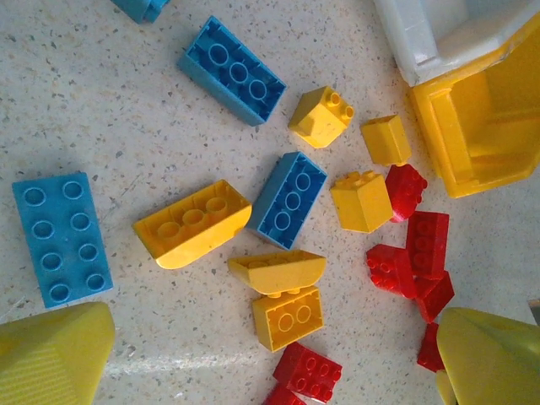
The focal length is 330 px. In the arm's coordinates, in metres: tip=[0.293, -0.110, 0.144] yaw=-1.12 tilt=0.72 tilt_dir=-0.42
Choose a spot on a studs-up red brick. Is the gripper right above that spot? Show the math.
Studs-up red brick: pixel (306, 373)
Where the gripper would land: (172, 260)
Error right in the image: about 0.105 m
Error up in the image: about -0.101 m
Image right, in the arm's axes = (cos(yaw), sin(yaw)) = (cos(-1.12), sin(-1.12)) = (0.436, -0.900)
Image up, in the arm's axes = (-sin(yaw), cos(yaw)) = (0.900, 0.436)
Move = error right * image right + error up * image up = 0.105 * (0.436, -0.900) + (-0.101) * (0.900, 0.436) = (-0.045, -0.139) m
New position = tip + move = (0.293, -0.110) + (-0.045, -0.139) = (0.248, -0.249) m
Distance to move = sqrt((-0.045)^2 + (-0.139)^2) = 0.146 m
Lined up (within 0.02 m)? 0.146 >= 0.02, so no
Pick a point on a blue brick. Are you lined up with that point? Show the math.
Blue brick: pixel (218, 62)
Where the gripper would land: (172, 260)
Error right in the image: about 0.033 m
Error up in the image: about 0.116 m
Image right, in the arm's axes = (cos(yaw), sin(yaw)) = (cos(-1.12), sin(-1.12)) = (0.436, -0.900)
Image up, in the arm's axes = (-sin(yaw), cos(yaw)) = (0.900, 0.436)
Move = error right * image right + error up * image up = 0.033 * (0.436, -0.900) + 0.116 * (0.900, 0.436) = (0.119, 0.021) m
New position = tip + move = (0.293, -0.110) + (0.119, 0.021) = (0.412, -0.089) m
Distance to move = sqrt(0.119^2 + 0.021^2) = 0.121 m
Lined up (within 0.02 m)? 0.121 >= 0.02, so no
